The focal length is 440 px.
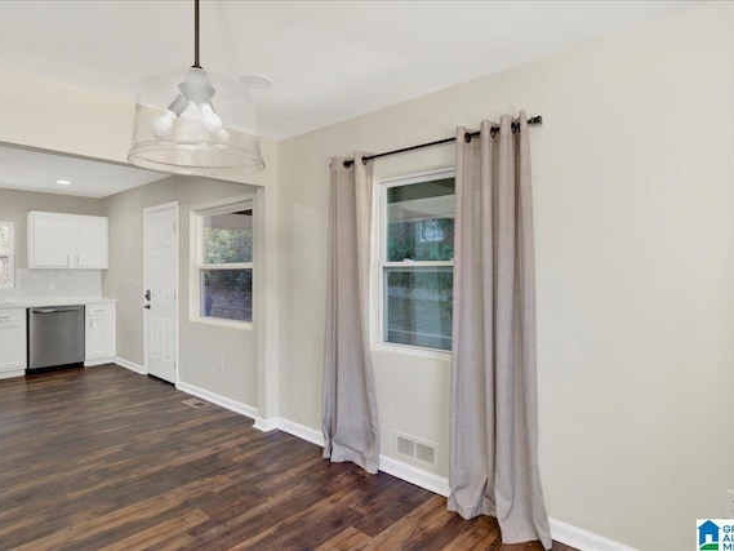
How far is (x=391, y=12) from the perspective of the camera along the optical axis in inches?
75.5

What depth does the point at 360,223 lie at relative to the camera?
3.01 m

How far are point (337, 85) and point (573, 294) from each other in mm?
1822

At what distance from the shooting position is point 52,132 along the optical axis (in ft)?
8.20

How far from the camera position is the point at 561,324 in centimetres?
226

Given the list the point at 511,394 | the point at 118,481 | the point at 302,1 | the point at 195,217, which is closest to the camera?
the point at 302,1

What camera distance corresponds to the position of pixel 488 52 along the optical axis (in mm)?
2265

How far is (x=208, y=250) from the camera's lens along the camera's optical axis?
481cm

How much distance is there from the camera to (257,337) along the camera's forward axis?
3897mm

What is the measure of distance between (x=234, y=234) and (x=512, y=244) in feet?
10.1

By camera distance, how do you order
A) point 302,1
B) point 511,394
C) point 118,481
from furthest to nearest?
point 118,481, point 511,394, point 302,1

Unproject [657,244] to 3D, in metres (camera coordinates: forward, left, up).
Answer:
(1.98, -1.31, 0.14)

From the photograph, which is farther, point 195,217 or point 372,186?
point 195,217

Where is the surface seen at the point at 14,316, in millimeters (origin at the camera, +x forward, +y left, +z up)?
(5572, 4479, -526)

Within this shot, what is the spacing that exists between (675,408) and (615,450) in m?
0.34

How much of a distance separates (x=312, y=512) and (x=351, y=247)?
168cm

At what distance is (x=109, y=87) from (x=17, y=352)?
15.2 feet

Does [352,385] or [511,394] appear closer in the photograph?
[511,394]

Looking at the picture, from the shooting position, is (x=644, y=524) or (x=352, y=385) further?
(x=352, y=385)

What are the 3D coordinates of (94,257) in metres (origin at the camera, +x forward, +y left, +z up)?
(6.46, 4.01, 0.27)

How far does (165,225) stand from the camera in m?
5.29

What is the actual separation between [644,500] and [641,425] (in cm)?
34

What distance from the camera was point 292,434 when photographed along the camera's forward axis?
370 centimetres
